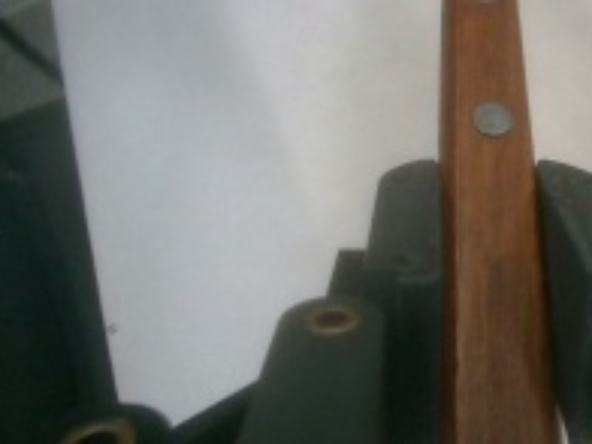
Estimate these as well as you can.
Give the depth of the spot at pixel (x=173, y=143) relative to the camera. [millimetres] -> Close to 227 millimetres.
Which is nearer in depth, the spot at pixel (x=376, y=49) or the spot at pixel (x=397, y=354)? -> The spot at pixel (x=397, y=354) is in front.
What distance is the spot at pixel (x=397, y=212) from the camera at in millimetres? -> About 81 millimetres from the camera.
What's the as-the-crow-flies distance from the spot at pixel (x=397, y=354) to the spot at pixel (x=397, y=212) in millimetres? -> 18 millimetres
The spot at pixel (x=366, y=122) — depth in millimetres? -> 208 millimetres from the camera.
Not the pixel distance, the real one: how far is the spot at pixel (x=527, y=430) from the spot at pixel (x=243, y=13) in millimetres? -> Around 206 millimetres, point to point.
